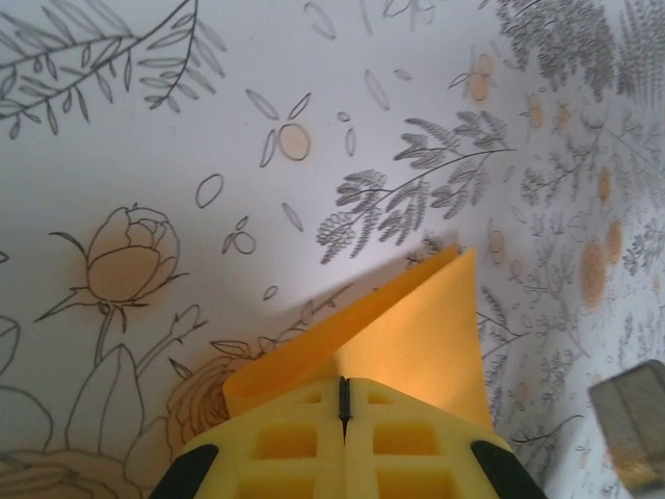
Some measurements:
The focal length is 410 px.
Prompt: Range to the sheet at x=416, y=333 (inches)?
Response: 4.9 inches or so.

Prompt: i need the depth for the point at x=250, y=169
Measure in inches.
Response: 3.7 inches or so.

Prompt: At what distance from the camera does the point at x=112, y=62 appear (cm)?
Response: 7.5 centimetres or so.

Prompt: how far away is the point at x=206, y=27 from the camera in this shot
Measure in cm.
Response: Around 8.6 centimetres.

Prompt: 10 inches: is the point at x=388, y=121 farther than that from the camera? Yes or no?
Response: no

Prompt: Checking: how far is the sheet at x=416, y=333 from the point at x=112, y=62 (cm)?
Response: They're about 10.2 centimetres apart.

